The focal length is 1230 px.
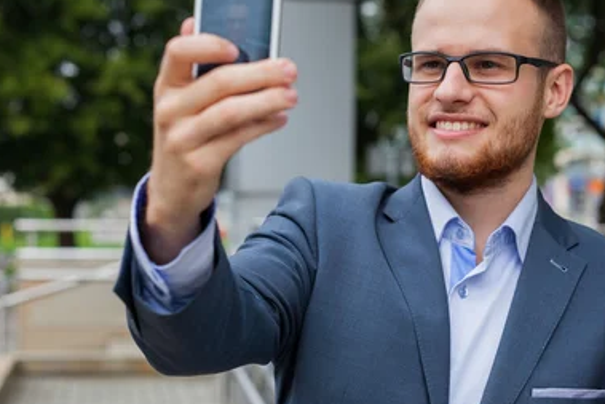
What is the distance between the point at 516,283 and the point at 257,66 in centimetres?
76

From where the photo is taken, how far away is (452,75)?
1.80 meters

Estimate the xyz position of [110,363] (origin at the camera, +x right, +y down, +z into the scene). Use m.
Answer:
(-1.91, 1.61, 12.38)

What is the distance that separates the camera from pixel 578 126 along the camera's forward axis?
2313 cm

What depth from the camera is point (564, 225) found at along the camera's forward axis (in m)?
1.98

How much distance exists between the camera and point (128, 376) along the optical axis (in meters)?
12.3

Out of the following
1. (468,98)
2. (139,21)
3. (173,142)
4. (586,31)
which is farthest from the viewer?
(139,21)

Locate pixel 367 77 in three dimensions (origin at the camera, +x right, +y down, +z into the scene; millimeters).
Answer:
(1020, -1938, 19230)

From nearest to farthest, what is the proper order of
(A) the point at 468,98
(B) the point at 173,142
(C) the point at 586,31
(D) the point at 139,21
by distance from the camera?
1. (B) the point at 173,142
2. (A) the point at 468,98
3. (C) the point at 586,31
4. (D) the point at 139,21

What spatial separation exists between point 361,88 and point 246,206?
38.1 feet

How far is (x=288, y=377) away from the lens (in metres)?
1.92

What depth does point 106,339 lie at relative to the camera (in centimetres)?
1305

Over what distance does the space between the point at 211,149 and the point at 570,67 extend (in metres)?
0.83

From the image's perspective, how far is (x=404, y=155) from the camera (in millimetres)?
19808

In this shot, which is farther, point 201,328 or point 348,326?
point 348,326

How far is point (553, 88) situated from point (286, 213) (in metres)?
0.47

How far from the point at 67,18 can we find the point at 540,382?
21008 millimetres

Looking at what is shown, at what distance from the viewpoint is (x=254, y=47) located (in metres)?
1.36

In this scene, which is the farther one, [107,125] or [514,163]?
[107,125]

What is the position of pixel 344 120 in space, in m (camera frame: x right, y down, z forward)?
(0.26, -0.51, 7.76)

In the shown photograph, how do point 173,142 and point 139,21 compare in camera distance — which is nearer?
point 173,142

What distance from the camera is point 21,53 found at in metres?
21.5

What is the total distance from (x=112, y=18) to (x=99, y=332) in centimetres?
1154
